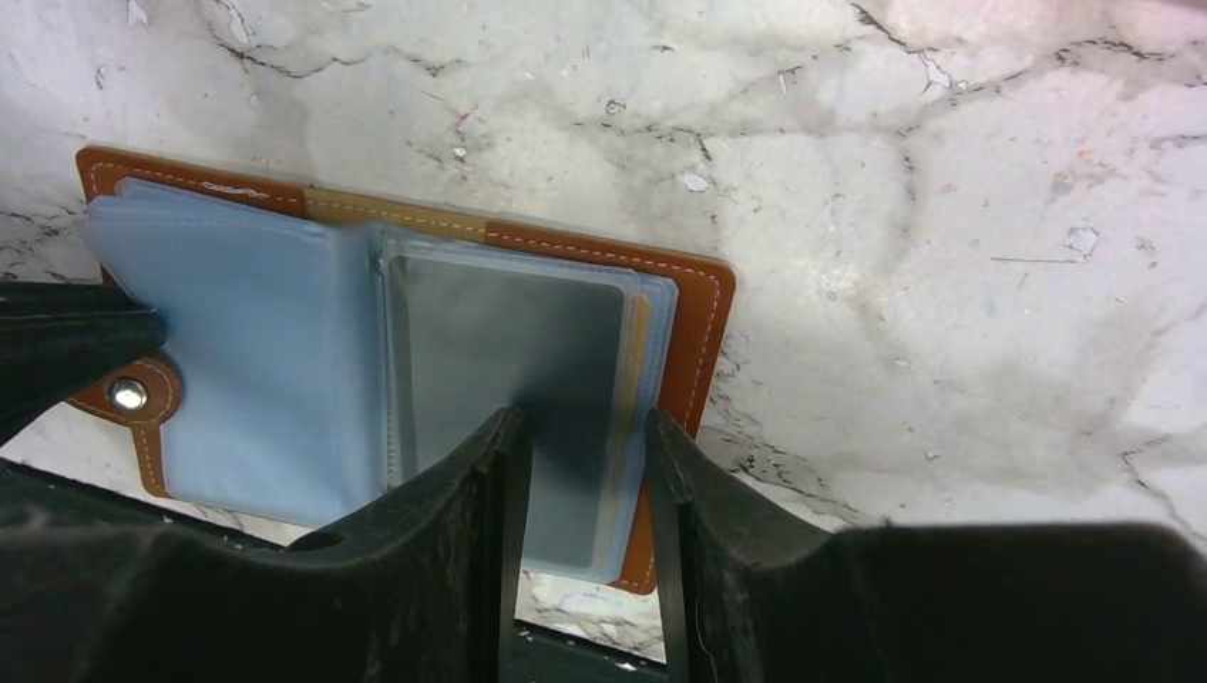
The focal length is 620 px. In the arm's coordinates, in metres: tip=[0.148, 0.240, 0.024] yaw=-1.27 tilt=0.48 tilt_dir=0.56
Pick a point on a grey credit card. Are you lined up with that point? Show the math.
Grey credit card: pixel (504, 335)
Where the gripper would land: (588, 415)
Gap right in the image ≈ -0.018 m
Gap up in the image ≈ 0.021 m
Image right, in the arm's axes = (cos(yaw), sin(yaw)) = (cos(-1.27), sin(-1.27)) = (0.296, -0.955)
Image up, in the arm's axes = (-sin(yaw), cos(yaw)) = (0.955, 0.296)
Move = gap right × image right + gap up × image up = -0.018 × (0.296, -0.955) + 0.021 × (0.955, 0.296) = (0.015, 0.023) m
Target = tip + move = (0.148, 0.240) + (0.015, 0.023) = (0.163, 0.263) m
Distance to move = √(0.015² + 0.023²) = 0.027 m
Lined up (within 0.02 m)? 0.027 ≥ 0.02, so no
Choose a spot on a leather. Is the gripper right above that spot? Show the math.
Leather: pixel (702, 273)
Where the gripper would land: (588, 415)
Gap right in the image ≈ 0.026 m
Gap up in the image ≈ 0.035 m
Image right, in the arm's axes = (cos(yaw), sin(yaw)) = (cos(-1.27), sin(-1.27)) = (0.296, -0.955)
Image up, in the arm's axes = (-sin(yaw), cos(yaw)) = (0.955, 0.296)
Move = gap right × image right + gap up × image up = 0.026 × (0.296, -0.955) + 0.035 × (0.955, 0.296) = (0.041, -0.014) m
Target = tip + move = (0.148, 0.240) + (0.041, -0.014) = (0.189, 0.226) m
Distance to move = √(0.041² + (-0.014)²) = 0.043 m
Lined up (within 0.02 m)? 0.043 ≥ 0.02, so no
